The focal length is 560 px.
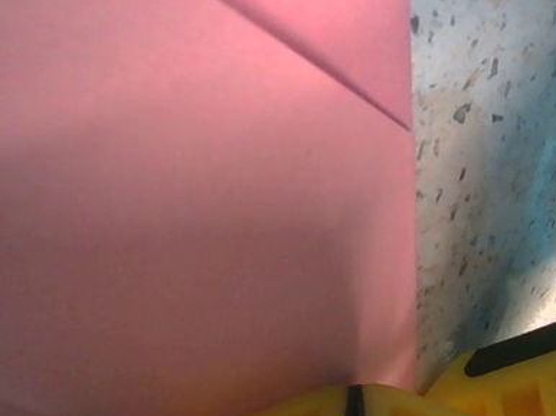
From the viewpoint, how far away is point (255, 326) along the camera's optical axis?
7.2cm

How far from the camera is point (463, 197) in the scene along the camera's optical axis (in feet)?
0.319

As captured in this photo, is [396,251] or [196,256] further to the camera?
[396,251]

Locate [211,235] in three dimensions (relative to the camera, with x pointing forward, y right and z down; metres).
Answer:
(0.062, -0.007, 0.003)

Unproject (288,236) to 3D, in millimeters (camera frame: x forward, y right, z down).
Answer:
(70, 1, 4)

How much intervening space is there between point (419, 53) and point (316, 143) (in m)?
0.021

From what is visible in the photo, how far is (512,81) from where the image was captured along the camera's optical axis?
0.094 metres

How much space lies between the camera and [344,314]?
0.084 m

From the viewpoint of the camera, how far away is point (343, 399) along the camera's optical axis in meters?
0.080

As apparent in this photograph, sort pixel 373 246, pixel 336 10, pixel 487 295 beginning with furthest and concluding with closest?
1. pixel 487 295
2. pixel 373 246
3. pixel 336 10

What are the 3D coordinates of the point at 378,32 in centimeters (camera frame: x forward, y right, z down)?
(6.8, 1.2, -2.2)

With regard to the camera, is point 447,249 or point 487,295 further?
point 487,295

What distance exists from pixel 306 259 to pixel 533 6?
0.192 ft

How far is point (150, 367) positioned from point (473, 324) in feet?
0.267

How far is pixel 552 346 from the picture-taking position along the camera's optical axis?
3.97 inches

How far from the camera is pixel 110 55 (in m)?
0.048

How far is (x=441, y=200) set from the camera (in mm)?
93

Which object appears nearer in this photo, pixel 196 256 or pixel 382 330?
pixel 196 256

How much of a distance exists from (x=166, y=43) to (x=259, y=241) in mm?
26

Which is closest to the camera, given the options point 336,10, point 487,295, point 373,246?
point 336,10

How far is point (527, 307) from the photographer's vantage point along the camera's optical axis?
0.141m

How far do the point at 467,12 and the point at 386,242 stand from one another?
0.036 m
